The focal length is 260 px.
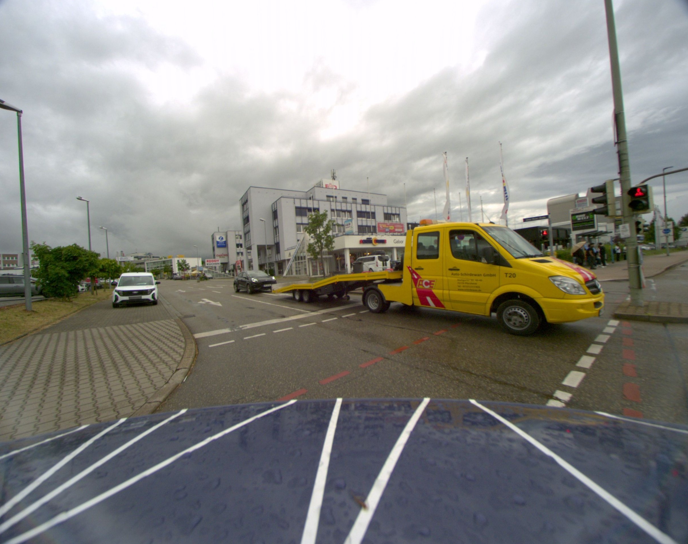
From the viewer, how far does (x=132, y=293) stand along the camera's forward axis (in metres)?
12.5

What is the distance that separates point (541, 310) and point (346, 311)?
556 centimetres

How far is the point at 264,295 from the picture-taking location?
51.6 feet

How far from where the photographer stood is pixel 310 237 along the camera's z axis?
30.4 m

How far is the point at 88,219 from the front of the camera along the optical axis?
20.0 meters

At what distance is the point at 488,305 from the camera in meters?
5.37

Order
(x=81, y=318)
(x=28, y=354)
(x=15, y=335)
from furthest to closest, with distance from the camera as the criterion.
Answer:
1. (x=81, y=318)
2. (x=15, y=335)
3. (x=28, y=354)

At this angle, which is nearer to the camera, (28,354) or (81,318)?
(28,354)

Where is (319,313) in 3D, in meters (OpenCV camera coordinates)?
(-0.85, 1.41, 8.88)

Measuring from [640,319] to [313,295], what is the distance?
8.63m

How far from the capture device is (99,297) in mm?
19276

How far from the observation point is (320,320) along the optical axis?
304 inches

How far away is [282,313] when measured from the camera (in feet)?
30.5

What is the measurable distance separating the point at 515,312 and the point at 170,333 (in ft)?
26.5

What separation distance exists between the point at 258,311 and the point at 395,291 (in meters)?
5.78

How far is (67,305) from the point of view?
12931 millimetres

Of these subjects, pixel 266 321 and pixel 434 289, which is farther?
pixel 266 321

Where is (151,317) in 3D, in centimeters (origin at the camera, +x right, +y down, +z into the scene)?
(-766, 179, 1021)

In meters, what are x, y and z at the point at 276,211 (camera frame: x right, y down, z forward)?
(-12.54, -11.32, 47.84)

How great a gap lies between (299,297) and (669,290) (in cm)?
1316

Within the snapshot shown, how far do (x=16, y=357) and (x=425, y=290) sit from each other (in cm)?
882

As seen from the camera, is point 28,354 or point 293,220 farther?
point 293,220

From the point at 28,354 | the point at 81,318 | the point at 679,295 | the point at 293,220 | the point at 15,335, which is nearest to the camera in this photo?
the point at 28,354
